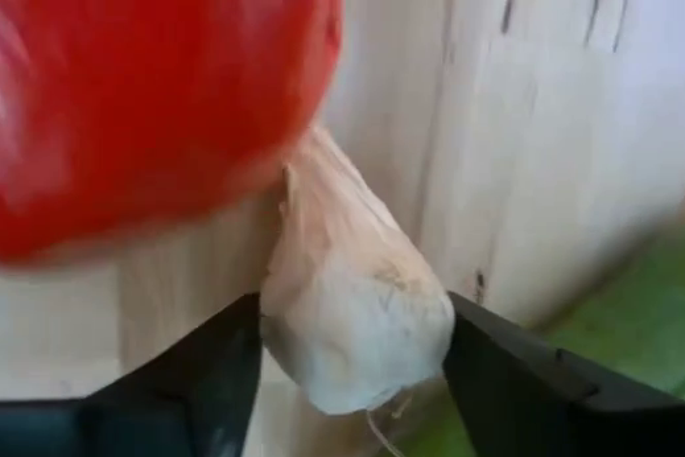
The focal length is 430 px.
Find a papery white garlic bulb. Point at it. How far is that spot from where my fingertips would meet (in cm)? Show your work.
Where the fingertips would meet: pixel (351, 314), depth ≈ 10.9 cm
Papery white garlic bulb: pixel (355, 307), depth ≈ 8.4 cm
Forward = object depth - fingertip depth = 8.4 - 10.9 = -2.5 cm
Right of the fingertips ≈ -0.2 cm
Down from the fingertips ≈ -0.6 cm
Distance = √(forward² + right² + down²) = √((-2.5)² + (-0.2)² + (-0.6)²) = 2.6 cm
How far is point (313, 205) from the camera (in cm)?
9.0
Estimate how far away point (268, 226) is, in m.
0.11
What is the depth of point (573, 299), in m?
0.14
